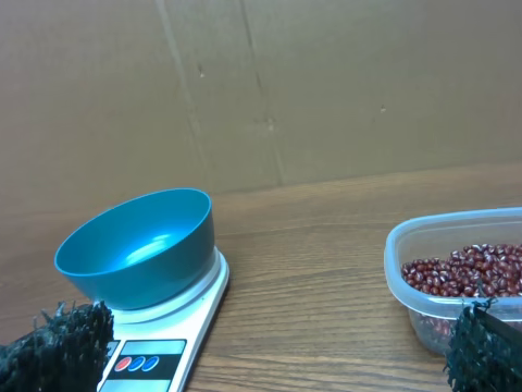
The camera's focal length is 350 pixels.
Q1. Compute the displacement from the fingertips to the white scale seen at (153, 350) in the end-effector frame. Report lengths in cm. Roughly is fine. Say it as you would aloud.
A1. Left twelve centimetres; down nineteen centimetres; forward sixteen centimetres

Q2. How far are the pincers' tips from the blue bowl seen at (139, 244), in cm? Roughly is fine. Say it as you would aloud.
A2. Forty centimetres

